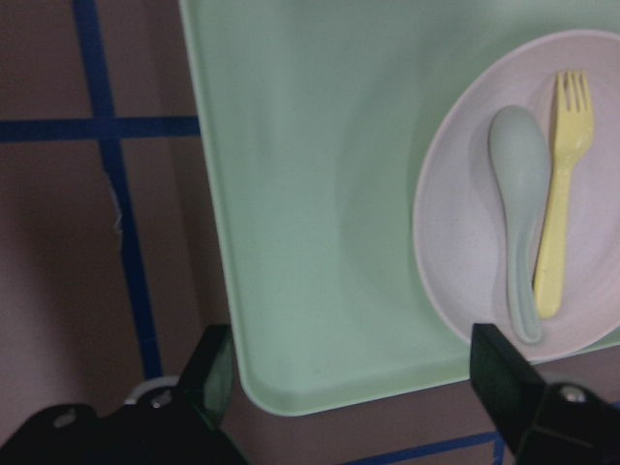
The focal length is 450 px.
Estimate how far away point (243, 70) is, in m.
0.225
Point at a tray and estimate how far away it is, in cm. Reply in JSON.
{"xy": [310, 194], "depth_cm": 25.1}
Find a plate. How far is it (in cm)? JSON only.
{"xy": [454, 252], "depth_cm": 27.9}
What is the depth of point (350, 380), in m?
0.290
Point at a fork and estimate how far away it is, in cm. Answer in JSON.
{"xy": [563, 194], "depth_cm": 28.3}
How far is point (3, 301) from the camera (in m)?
0.226
